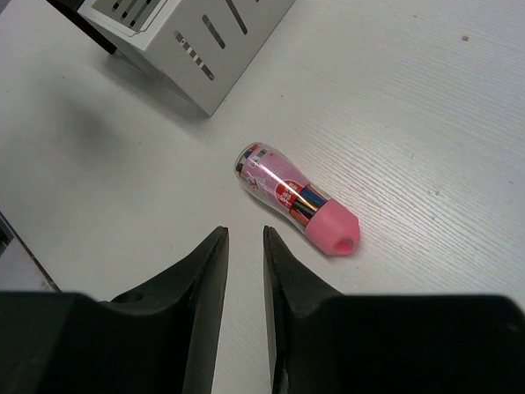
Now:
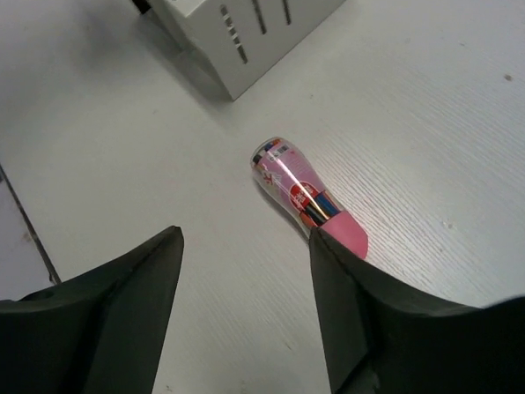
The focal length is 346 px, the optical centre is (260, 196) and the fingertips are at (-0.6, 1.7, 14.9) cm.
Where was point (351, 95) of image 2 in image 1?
[318, 87]
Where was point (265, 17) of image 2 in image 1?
[220, 32]
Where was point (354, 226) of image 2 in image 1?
[343, 212]
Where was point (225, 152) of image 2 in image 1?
[211, 166]
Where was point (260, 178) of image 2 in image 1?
[246, 184]
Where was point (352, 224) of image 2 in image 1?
[341, 210]
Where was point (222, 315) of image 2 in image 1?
[238, 323]
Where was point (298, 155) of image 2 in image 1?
[277, 156]
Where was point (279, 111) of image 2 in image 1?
[254, 117]
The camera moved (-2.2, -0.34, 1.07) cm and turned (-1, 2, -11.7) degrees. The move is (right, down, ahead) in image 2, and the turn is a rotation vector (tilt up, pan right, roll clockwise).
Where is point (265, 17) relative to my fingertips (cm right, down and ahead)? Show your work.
Match in image 1: (220, 32)
Lens distortion: small
With the camera's turn undone = (220, 32) rotated by (1, -2, 11.7) degrees = (243, 18)
Parallax in x = 243 - 265 = -22 px
Pixels from centre = 243 - 260 = -17 px
Depth = (focal length × move right - pixels from centre × move ahead) / parallax = (346 × (-2.2) - (-17) × 1.07) / (-22) = (-761.2 - (-18.19)) / (-22) = -743.01 / (-22) = 33.8 cm
Right of the camera ≈ 0.5 cm
Down from the camera ≈ -17.7 cm
From the fingertips = (right, down, depth) - fingertips = (0.5, -17.7, 33.8) - (-0.6, 1.7, 14.9) = (1.1, -19.4, 18.9) cm
Between the fingers? no
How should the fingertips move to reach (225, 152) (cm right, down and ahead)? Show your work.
Match in image 1: (211, 166)
Lens distortion: small
With the camera's turn undone = (211, 166) rotated by (1, -2, 11.7) degrees = (206, 149)
Parallax in x = 206 - 225 = -19 px
Pixels from centre = 206 - 260 = -54 px
Depth = (focal length × move right - pixels from centre × move ahead) / parallax = (346 × (-2.2) - (-54) × 1.07) / (-19) = (-761.2 - (-57.78)) / (-19) = -703.42 / (-19) = 37.0 cm
Right of the camera = (x - centre x) × depth / focal length = (225 - 260) × 37.0 / 346 = -3.7 cm
Down from the camera = (y - centre y) × depth / focal length = (152 - 196) × 37.0 / 346 = -4.7 cm
From the fingertips = (right, down, depth) - fingertips = (-3.7, -4.7, 37.0) - (-0.6, 1.7, 14.9) = (-3.1, -6.4, 22.1) cm
Between the fingers? no
